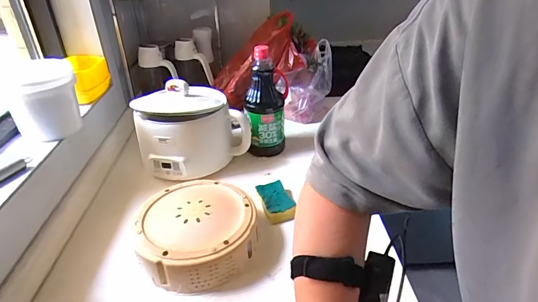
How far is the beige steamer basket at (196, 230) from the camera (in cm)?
62.8
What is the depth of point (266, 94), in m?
0.801
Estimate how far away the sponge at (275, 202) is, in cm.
72.6
